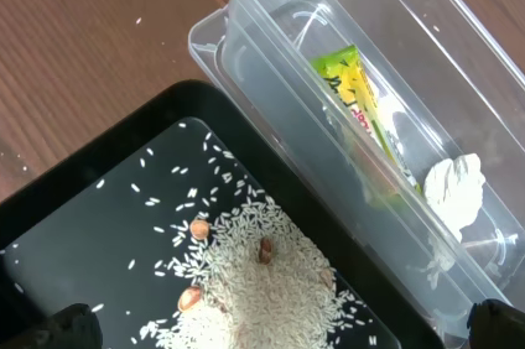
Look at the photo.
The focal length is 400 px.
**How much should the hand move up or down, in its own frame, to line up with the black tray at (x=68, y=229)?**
69mm down

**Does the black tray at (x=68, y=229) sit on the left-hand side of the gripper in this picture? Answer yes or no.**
Yes

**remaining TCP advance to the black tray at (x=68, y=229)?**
151mm

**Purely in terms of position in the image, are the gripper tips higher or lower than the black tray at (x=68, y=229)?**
Lower

